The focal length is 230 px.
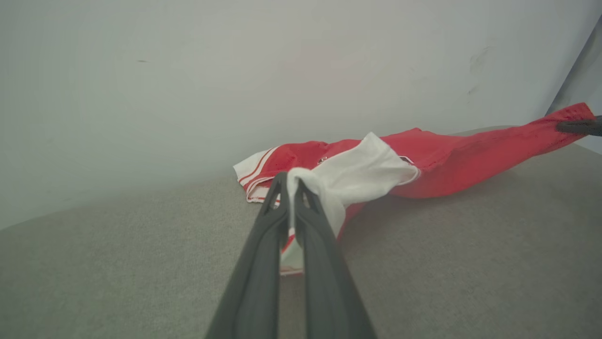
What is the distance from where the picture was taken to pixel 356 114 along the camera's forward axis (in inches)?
23.46

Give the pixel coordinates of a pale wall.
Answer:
(235, 71)

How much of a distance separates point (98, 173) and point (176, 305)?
0.428 meters

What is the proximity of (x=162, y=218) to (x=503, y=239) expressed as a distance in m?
0.417

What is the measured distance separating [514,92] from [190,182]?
1.046 m

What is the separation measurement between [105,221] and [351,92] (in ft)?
1.738

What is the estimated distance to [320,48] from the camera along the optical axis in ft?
1.585

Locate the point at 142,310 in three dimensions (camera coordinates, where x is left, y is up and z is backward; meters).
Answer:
(0.143, -0.134, -0.199)

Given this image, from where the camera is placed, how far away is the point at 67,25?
0.340m

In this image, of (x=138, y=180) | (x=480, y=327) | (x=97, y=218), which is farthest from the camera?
(x=138, y=180)

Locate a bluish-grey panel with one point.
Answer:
(585,65)

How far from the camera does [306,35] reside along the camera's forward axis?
46.2 centimetres

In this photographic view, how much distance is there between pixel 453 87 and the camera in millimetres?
654

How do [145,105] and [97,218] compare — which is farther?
[145,105]

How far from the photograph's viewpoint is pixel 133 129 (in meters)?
0.450

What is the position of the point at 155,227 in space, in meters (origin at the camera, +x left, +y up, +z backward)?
(0.184, -0.083, -0.286)

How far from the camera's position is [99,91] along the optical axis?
400 mm

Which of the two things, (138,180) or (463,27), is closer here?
(138,180)

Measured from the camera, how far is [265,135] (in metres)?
0.543
